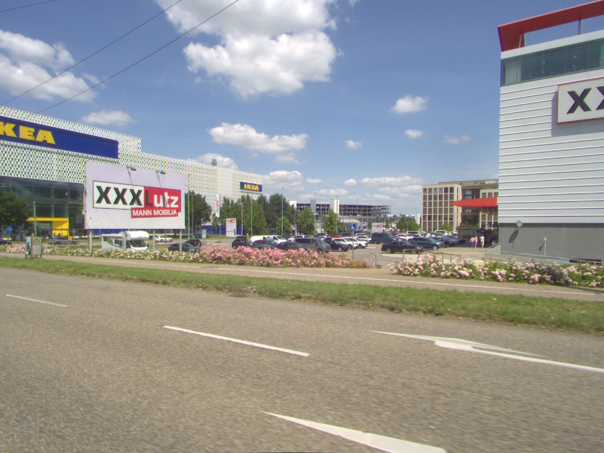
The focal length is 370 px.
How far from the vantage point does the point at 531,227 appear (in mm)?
47654

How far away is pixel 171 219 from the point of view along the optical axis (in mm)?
29123

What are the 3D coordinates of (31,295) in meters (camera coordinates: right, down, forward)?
(-6.87, 1.68, 9.17)

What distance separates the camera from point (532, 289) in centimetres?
993

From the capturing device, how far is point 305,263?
55.2ft

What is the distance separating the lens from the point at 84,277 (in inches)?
506

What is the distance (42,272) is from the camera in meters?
14.4

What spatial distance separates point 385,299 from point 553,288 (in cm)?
536

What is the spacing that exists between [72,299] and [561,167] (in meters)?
53.0

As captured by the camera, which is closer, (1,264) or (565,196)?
(1,264)

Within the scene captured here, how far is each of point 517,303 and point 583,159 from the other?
158 feet

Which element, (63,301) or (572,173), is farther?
(572,173)

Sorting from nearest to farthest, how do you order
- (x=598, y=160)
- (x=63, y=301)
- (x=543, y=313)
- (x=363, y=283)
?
(x=543, y=313) → (x=63, y=301) → (x=363, y=283) → (x=598, y=160)

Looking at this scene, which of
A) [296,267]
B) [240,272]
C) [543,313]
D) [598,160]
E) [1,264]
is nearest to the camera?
[543,313]

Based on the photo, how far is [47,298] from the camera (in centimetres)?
860

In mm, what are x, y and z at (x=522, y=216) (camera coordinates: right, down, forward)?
(27866, -1233, 47989)

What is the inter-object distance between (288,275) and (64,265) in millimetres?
9664

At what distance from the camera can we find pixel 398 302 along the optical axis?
7.85 metres

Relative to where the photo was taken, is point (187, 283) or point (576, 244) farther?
point (576, 244)

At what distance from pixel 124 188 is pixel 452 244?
148 ft

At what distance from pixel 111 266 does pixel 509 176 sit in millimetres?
49000

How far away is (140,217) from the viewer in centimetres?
2675

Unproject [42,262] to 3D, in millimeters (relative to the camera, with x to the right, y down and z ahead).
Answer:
(-11500, 1557, 16025)
